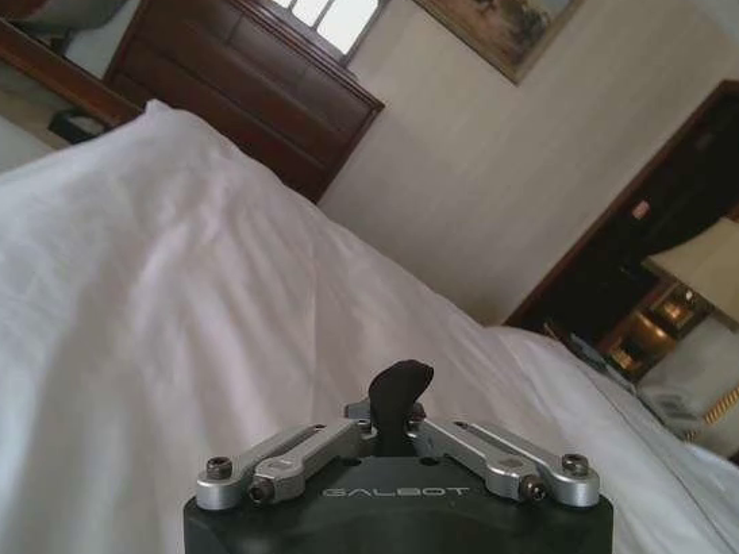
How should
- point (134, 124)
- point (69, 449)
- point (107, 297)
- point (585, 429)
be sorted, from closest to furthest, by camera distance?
1. point (69, 449)
2. point (107, 297)
3. point (134, 124)
4. point (585, 429)

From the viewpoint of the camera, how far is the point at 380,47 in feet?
9.590

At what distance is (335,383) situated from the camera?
0.605 m

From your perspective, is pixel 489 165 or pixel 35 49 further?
pixel 489 165

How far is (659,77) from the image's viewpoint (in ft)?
10.234

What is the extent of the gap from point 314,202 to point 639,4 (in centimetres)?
207.7

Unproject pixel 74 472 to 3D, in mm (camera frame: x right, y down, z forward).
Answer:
(-183, 121, 320)

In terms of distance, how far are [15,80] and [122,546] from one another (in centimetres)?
276.4

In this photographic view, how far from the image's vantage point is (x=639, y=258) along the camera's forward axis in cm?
333.8

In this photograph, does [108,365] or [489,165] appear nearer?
[108,365]

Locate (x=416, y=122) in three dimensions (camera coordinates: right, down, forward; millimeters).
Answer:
(270, -888, 3094)

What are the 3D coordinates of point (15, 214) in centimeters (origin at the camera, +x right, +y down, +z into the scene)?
(-35.2, -6.3, 51.5)

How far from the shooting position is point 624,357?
231.2 cm

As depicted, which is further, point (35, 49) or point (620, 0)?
point (620, 0)

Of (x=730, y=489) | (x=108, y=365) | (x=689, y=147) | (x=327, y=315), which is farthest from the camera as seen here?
(x=689, y=147)

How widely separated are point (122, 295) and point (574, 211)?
3281 millimetres

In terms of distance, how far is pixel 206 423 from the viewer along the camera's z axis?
0.430 m

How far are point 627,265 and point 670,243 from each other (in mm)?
294

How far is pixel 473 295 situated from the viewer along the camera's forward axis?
354.6cm

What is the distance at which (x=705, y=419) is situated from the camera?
2.071m

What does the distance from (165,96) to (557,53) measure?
2.110 metres

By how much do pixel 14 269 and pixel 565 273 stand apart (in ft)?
11.049

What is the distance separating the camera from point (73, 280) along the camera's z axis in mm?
471
